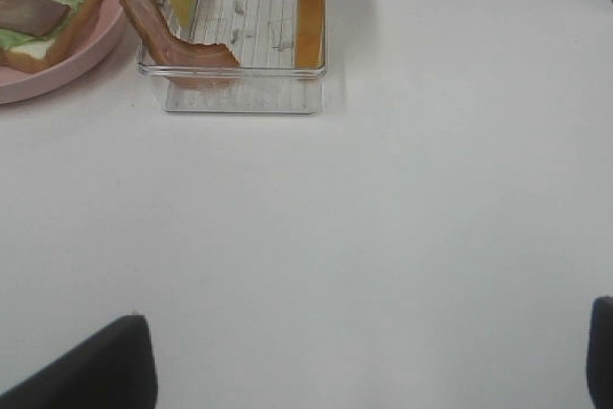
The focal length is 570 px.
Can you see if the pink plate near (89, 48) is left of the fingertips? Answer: Yes.
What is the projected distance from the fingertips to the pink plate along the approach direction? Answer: About 346 mm.
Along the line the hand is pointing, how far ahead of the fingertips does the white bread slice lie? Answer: About 346 mm.
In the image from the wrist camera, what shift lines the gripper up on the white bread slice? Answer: 238 mm left, then 16 mm up.
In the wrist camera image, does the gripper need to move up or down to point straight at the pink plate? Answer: Up.
